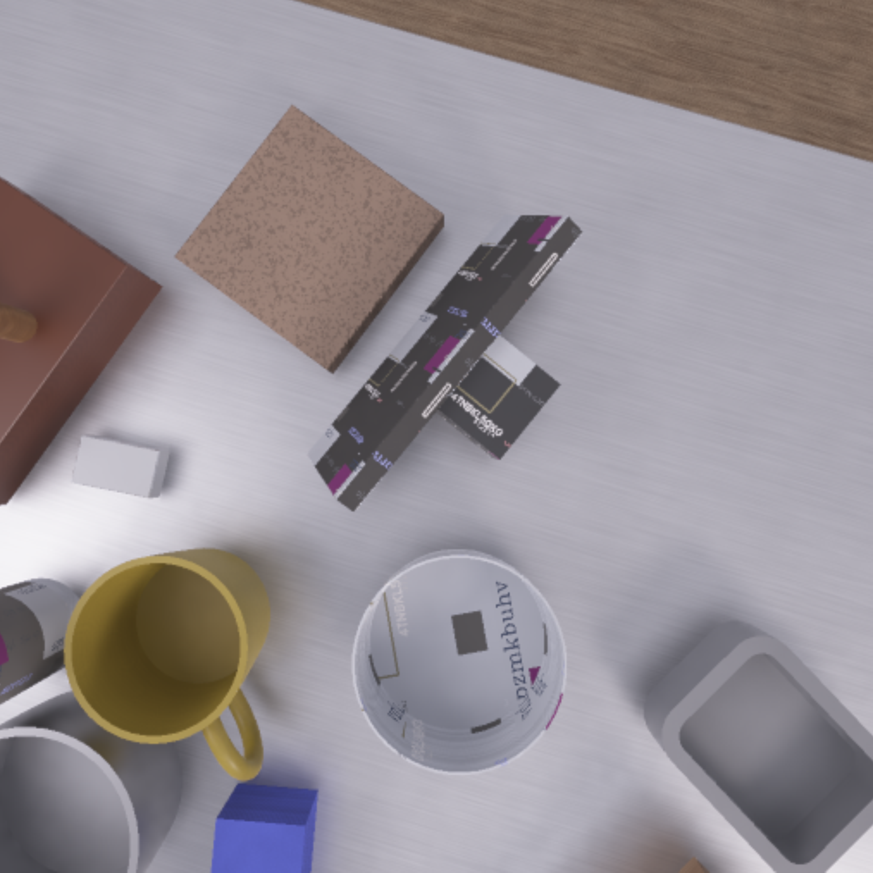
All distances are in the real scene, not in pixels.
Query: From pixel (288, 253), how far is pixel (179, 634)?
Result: 220 millimeters
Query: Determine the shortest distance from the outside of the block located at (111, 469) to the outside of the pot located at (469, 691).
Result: 136 millimeters
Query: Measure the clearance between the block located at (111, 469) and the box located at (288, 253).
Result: 91 millimeters
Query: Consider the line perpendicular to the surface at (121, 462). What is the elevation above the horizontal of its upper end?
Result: 90 deg
